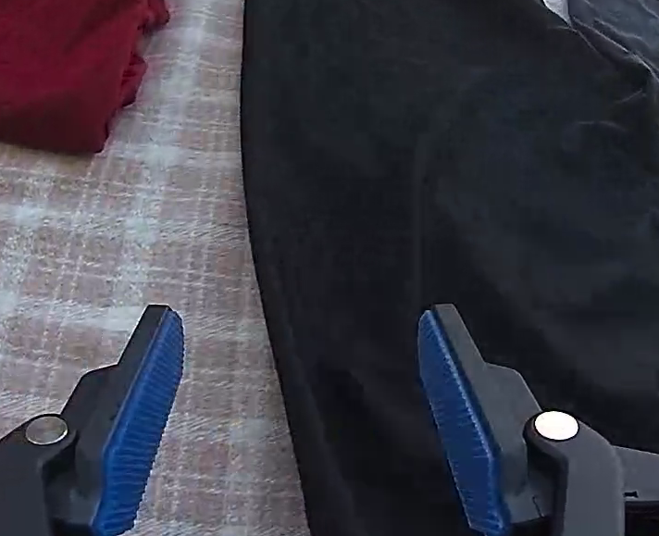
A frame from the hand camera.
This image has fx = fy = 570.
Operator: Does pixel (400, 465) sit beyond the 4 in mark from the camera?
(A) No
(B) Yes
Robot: B
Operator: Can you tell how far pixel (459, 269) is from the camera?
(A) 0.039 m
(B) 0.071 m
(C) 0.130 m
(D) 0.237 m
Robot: D
